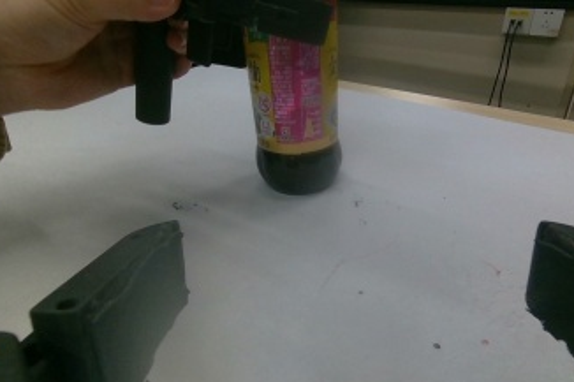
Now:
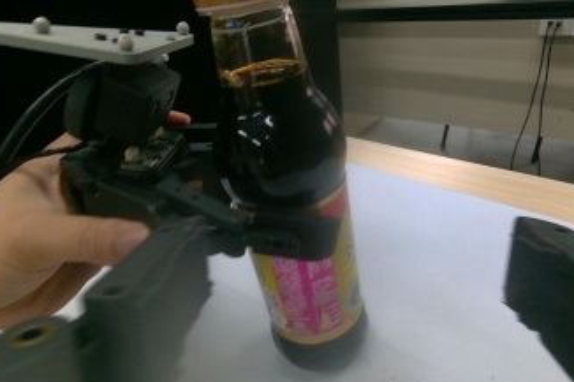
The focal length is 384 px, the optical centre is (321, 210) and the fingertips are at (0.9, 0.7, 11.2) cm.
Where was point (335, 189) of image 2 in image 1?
out of view
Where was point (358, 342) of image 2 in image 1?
[332, 173]
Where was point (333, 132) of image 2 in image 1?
out of view
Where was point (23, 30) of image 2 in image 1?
out of view
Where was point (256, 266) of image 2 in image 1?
[252, 69]
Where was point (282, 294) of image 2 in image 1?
[274, 93]
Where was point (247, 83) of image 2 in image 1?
out of view
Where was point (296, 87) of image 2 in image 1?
out of view
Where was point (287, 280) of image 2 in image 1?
[281, 75]
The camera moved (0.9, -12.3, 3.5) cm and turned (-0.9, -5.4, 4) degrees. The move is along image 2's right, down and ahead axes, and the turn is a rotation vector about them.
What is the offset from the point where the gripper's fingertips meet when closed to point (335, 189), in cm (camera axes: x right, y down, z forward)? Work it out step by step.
Match in image 1: out of view, so can't triangulate
Estimated depth ≈ 18.2 cm
Right of the camera = (x − centre x) × depth ÷ focal length = (335 − 321) × 18.2 ÷ 384 = 0.7 cm
Down from the camera = (y − centre y) × depth ÷ focal length = (189 − 210) × 18.2 ÷ 384 = -1.0 cm
From the fingertips = (right, down, depth) − fingertips = (0.7, -1.0, 18.2) − (0.9, 0.7, 11.2) = (-0.2, -1.7, 7.0) cm
Between the fingers? no
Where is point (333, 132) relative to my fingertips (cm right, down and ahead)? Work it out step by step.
Match in image 1: out of view, so can't triangulate
Estimated depth ≈ 17.4 cm
Right of the camera = (x − centre x) × depth ÷ focal length = (333 − 321) × 17.4 ÷ 384 = 0.5 cm
Down from the camera = (y − centre y) × depth ÷ focal length = (132 − 210) × 17.4 ÷ 384 = -3.5 cm
From the fingertips = (right, down, depth) − fingertips = (0.5, -3.5, 17.4) − (0.9, 0.7, 11.2) = (-0.4, -4.2, 6.2) cm
Between the fingers? no
